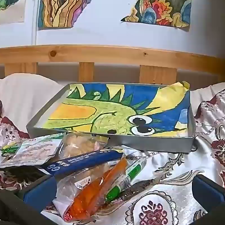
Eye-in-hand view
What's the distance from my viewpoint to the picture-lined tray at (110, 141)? In camera coordinates, the picture-lined tray at (110, 141) has a depth of 0.386 meters.
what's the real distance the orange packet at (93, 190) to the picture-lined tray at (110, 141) The distance from the orange packet at (93, 190) to the picture-lined tray at (110, 141) is 0.147 meters.
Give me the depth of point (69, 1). From the lens, point (69, 1) is about 0.619 meters away.
